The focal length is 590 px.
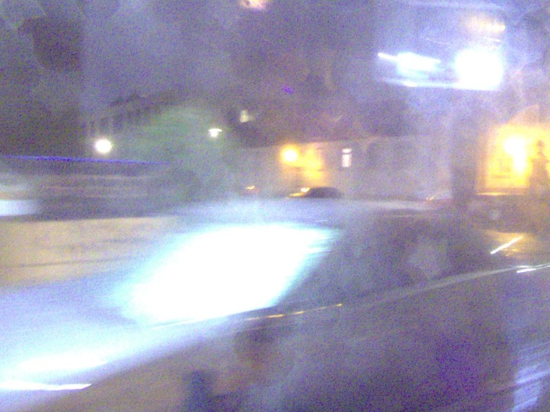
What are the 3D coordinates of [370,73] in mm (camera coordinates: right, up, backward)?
(1060, 1404, -6432)

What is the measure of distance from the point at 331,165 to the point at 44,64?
75.5ft

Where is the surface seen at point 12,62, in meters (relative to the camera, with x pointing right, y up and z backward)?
(-17.05, 9.09, -41.29)

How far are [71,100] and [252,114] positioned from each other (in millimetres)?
27636

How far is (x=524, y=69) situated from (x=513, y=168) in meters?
31.8

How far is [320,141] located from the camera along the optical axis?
173 ft

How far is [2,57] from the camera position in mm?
41015

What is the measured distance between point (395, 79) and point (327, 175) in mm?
45252

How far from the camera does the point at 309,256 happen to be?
3.50 m

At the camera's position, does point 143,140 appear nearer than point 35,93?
Yes

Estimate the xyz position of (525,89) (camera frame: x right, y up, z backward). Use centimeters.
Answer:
(1547, 692, -3482)

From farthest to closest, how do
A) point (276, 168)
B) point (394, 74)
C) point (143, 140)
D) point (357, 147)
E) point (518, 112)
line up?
point (276, 168) → point (357, 147) → point (518, 112) → point (143, 140) → point (394, 74)

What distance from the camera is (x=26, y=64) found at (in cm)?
4177

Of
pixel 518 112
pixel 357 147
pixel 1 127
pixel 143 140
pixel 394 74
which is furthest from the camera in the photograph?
pixel 357 147

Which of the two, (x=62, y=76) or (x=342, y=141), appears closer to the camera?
(x=62, y=76)

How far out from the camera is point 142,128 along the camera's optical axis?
10.5 m

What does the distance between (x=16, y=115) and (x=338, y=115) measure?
85.1 ft

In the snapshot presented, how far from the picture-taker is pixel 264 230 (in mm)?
3134

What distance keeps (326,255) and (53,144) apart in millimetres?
42563

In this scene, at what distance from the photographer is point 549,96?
110ft

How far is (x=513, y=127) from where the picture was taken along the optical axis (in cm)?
3552

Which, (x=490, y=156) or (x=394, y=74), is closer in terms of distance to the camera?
(x=394, y=74)

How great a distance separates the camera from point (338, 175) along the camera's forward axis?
165ft
